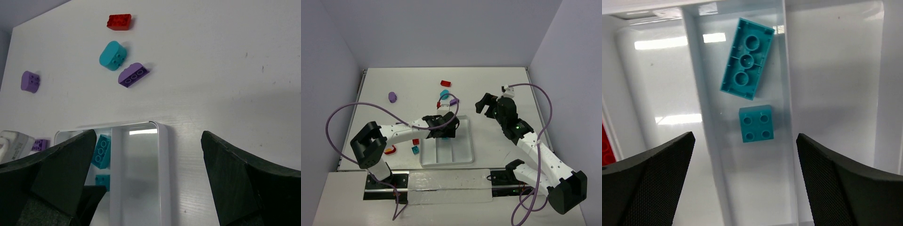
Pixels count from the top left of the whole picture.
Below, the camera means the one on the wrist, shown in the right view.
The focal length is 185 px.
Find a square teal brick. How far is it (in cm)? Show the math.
Position in the image: (756, 123)
Endpoints: (754, 106), (758, 140)
Apparent size = √((758 - 754)² + (140 - 106)²) = 34 px
Real size ≈ 3.4 cm
Distance from the camera = focal length × real size / apparent size = 185 × 3.4 / 34 = 18.5 cm
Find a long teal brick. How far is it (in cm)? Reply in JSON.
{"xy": [745, 59], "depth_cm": 16.2}
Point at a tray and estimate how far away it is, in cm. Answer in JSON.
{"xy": [699, 94], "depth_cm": 17.1}
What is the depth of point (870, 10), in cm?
17.1
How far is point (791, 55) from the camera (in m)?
0.181
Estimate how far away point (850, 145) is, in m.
0.207
